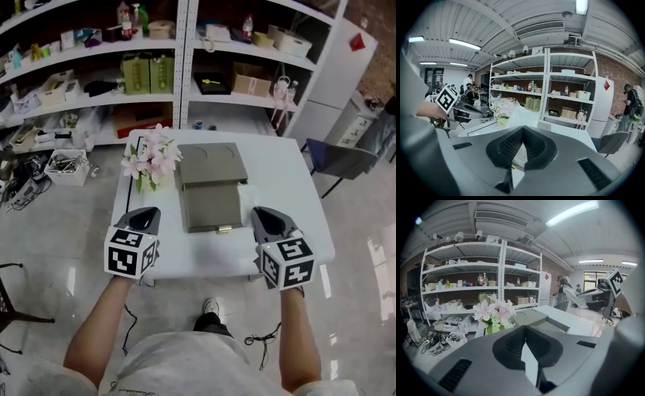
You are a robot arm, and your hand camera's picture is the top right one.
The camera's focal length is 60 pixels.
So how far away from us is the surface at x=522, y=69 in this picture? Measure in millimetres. roughly 1953 millimetres
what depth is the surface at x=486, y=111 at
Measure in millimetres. roughly 2065 millimetres
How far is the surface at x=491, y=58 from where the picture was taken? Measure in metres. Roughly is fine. roughly 2.81 metres
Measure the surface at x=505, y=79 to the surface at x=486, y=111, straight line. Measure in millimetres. roughly 1463 millimetres
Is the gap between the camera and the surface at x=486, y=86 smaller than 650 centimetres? yes
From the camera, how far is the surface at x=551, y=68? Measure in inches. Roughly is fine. roughly 56 inches
